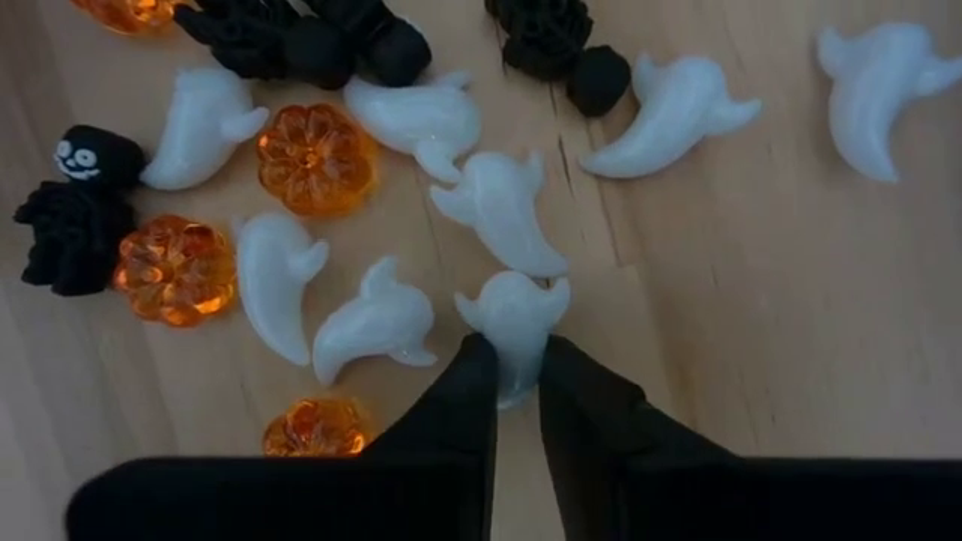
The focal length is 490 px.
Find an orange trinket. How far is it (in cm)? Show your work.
Position in the image: (322, 429)
Opposite edges: (268, 427), (369, 427)
Apparent size = 369 - 268 = 101 px
True size ≈ 2.2 cm
Distance = focal length · true size / apparent size = 490 · 2.2 / 101 = 10.7 cm
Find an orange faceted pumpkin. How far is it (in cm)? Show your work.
Position in the image: (316, 148)
Opposite edges: (260, 163), (375, 158)
Apparent size = √((375 - 260)² + (163 - 158)²) = 115 px
True size ≈ 2.3 cm
Distance = focal length · true size / apparent size = 490 · 2.3 / 115 = 9.8 cm
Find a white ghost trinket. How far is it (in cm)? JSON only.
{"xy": [883, 66], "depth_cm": 10.2}
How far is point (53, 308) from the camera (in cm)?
10.7
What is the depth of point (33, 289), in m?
0.11
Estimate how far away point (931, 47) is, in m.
0.10
